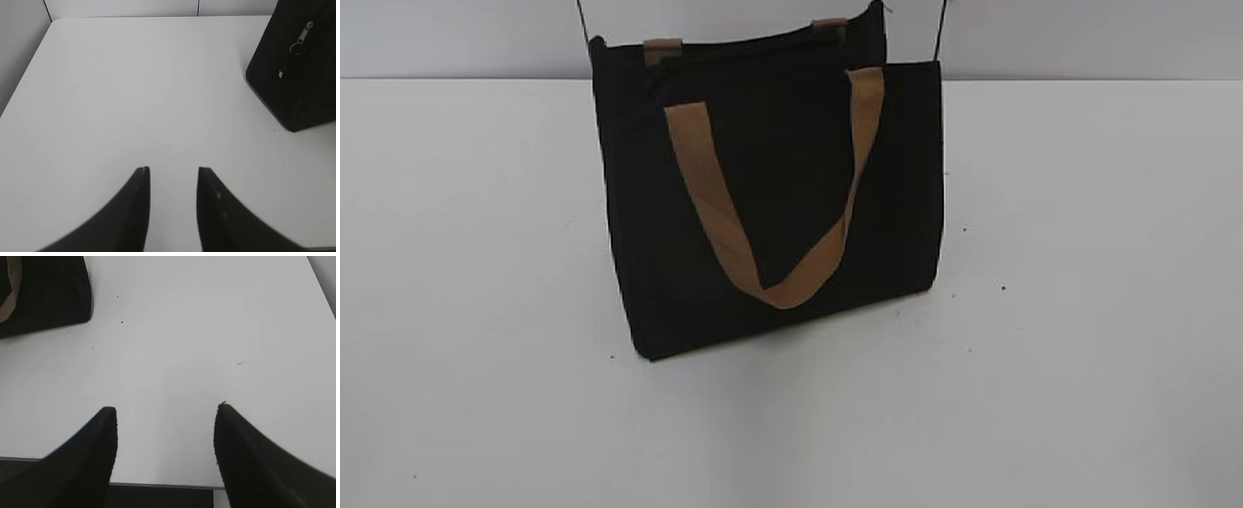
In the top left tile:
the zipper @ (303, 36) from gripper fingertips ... 34.9 cm
